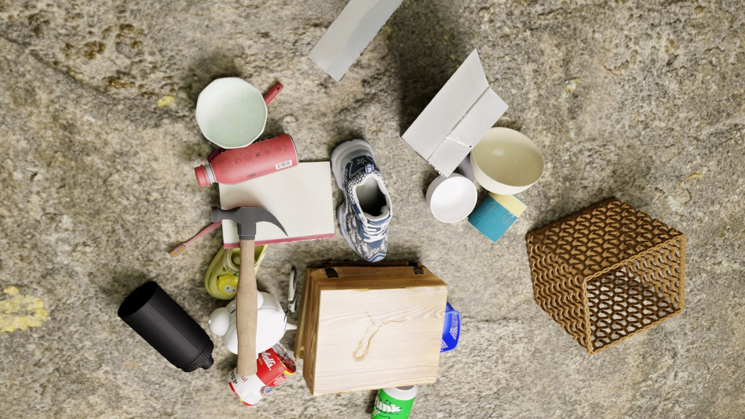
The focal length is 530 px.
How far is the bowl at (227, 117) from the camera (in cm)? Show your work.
Edges: (195, 113), (267, 113)
True size ~ 12.2 cm
Apparent size = 267 - 195 = 72 px
Distance = focal length * true size / apparent size = 530 * 12.2 / 72 = 89.8 cm
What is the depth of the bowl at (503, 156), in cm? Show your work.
Edges: (470, 160), (544, 160)
True size ~ 15.0 cm
Apparent size = 544 - 470 = 74 px
Distance = focal length * true size / apparent size = 530 * 15.0 / 74 = 107.4 cm
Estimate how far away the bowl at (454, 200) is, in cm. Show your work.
Edges: (425, 198), (477, 198)
True size ~ 10.8 cm
Apparent size = 477 - 425 = 52 px
Distance = focal length * true size / apparent size = 530 * 10.8 / 52 = 110.1 cm
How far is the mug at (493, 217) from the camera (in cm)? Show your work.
Edges: (514, 195), (481, 233)
True size ~ 11.0 cm
Apparent size = sqrt((514 - 481)**2 + (233 - 195)**2) = 50 px
Distance = focal length * true size / apparent size = 530 * 11.0 / 50 = 116.6 cm
